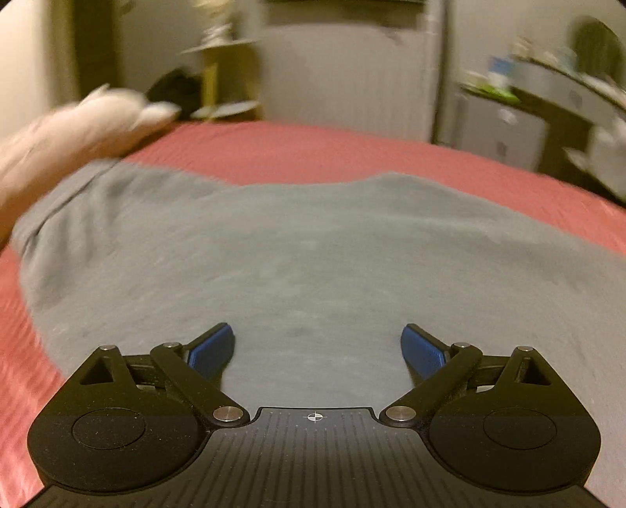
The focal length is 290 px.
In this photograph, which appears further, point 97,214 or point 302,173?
point 302,173

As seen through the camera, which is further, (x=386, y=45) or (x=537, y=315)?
(x=386, y=45)

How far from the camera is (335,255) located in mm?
160

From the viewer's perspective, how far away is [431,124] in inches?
48.85

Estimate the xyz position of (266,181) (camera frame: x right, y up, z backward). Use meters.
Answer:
(-0.048, 0.077, -0.283)

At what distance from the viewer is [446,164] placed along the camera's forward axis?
1.075 ft

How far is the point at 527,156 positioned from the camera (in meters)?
1.003

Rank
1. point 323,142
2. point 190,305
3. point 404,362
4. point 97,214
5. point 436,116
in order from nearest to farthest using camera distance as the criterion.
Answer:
point 404,362 < point 190,305 < point 97,214 < point 323,142 < point 436,116

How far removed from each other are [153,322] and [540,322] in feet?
0.674

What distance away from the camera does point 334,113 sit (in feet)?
5.297

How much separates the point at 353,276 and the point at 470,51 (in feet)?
5.302

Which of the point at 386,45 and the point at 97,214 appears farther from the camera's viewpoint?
the point at 386,45

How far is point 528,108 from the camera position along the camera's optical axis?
910 mm

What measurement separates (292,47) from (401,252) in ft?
5.811

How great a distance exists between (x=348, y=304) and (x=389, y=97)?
1.684 metres

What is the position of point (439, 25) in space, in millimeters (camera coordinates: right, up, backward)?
(559, 1047, -911)

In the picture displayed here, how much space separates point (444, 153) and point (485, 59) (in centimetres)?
133.3

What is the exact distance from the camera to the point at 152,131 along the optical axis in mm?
426

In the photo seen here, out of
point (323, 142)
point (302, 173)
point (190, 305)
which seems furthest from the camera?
point (323, 142)

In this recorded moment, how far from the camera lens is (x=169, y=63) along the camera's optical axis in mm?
1573

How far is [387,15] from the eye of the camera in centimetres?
114.4

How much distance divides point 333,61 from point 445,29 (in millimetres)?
678

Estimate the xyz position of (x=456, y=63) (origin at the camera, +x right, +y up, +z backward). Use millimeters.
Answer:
(731, 1013, -1145)
